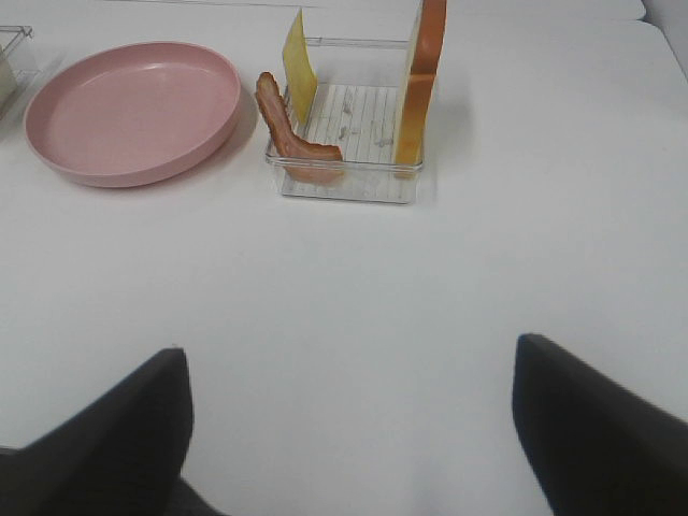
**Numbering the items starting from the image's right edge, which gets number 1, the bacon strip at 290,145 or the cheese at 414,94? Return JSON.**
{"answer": "the cheese"}

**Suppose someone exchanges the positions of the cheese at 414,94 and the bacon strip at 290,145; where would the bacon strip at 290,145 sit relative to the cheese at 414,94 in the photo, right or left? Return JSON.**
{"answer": "right"}

